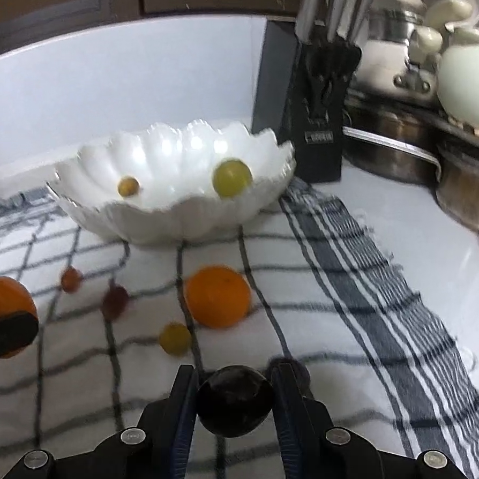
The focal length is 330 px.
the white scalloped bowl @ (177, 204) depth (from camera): 24.6 cm
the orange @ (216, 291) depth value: 22.1 cm
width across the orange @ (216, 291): 4.6 cm
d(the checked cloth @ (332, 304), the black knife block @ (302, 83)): 27.0 cm
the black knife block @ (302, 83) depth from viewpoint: 33.8 cm
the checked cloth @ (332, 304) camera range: 25.2 cm
